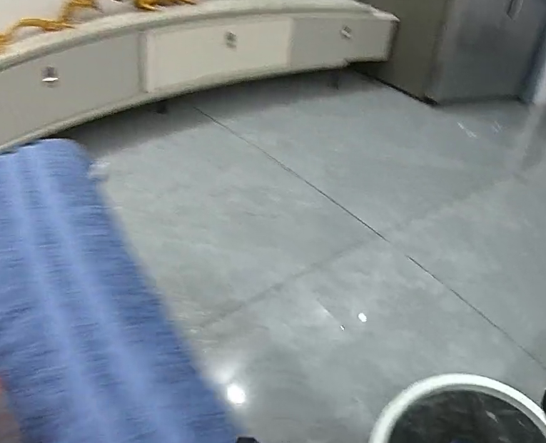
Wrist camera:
The spot at pixel [488, 135] is at a depth of 179 cm.
Of the two, the spot at pixel [79, 398] and the spot at pixel [269, 154], the farther is the spot at pixel [269, 154].
Between the spot at pixel [408, 160] and the spot at pixel [38, 396], the more distant from the lens is the spot at pixel [408, 160].
The estimated depth of the spot at pixel [434, 6] from the camera is 172 cm.
The straight-line distance between the spot at pixel [434, 6] and the spot at pixel [408, 160] is 85 cm.
Along the camera's viewing axis, the spot at pixel [169, 75] is 144 cm out.
